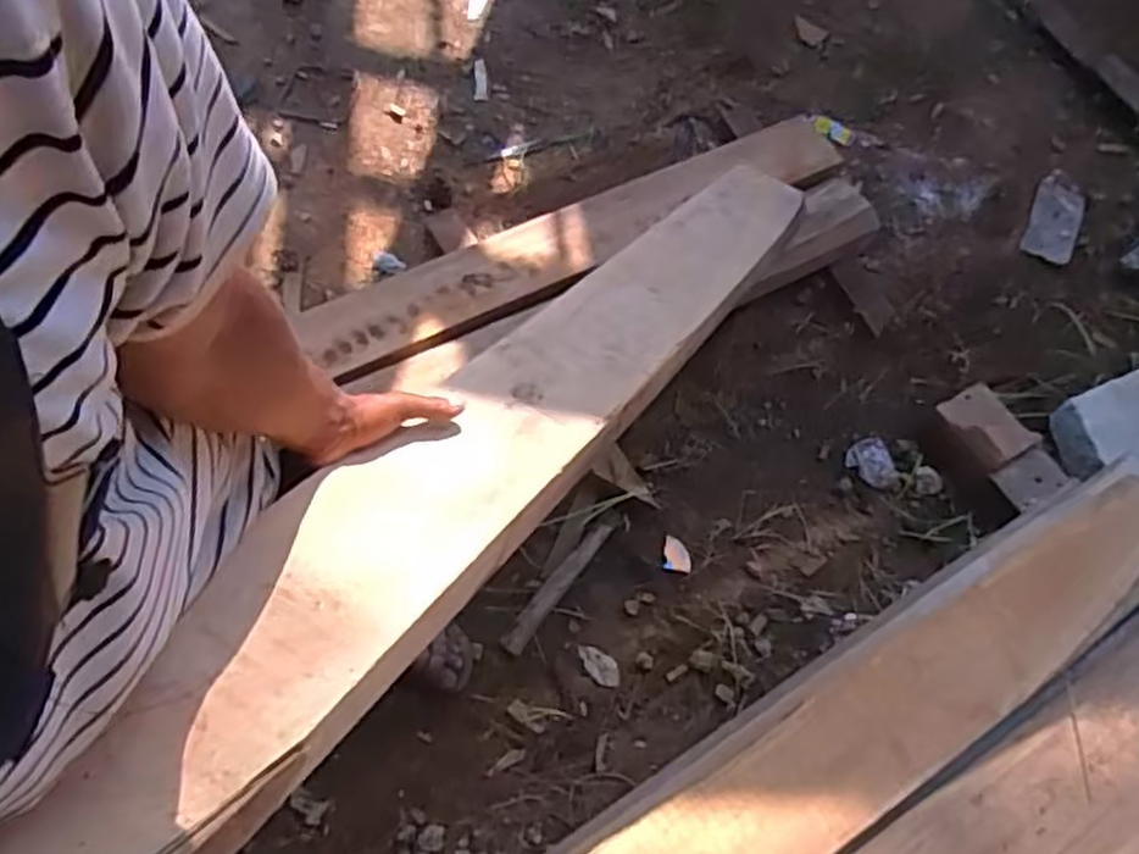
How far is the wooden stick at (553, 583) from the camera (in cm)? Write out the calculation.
Endpoints: (605, 520), (506, 652)
Actual size ≈ 26.7 cm
Size in the image = √((605 - 506)² + (652 - 520)²) = 165 px
Focal length ≈ 860 px
Distance from the camera = focal length · actual size / size in the image = 860 · 26.7 / 165 = 139.2 cm
